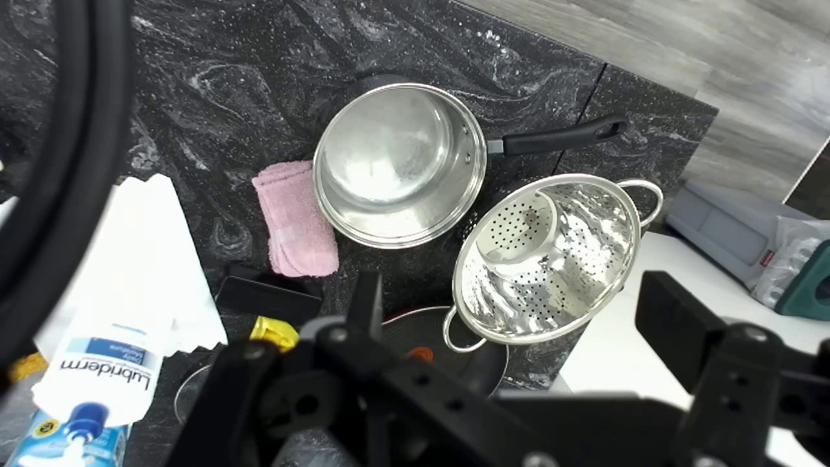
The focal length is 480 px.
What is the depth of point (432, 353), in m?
0.756
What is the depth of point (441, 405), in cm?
8.5
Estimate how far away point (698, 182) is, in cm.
218.8
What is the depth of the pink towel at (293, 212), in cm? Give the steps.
Physical size ~ 14.5 cm
Edge pixels: (282, 162), (308, 276)
Size in the image = sqrt((308 - 282)**2 + (276 - 162)**2) = 117 px
Depth = focal length * physical size / size in the image = 480 * 14.5 / 117 = 59.5 cm
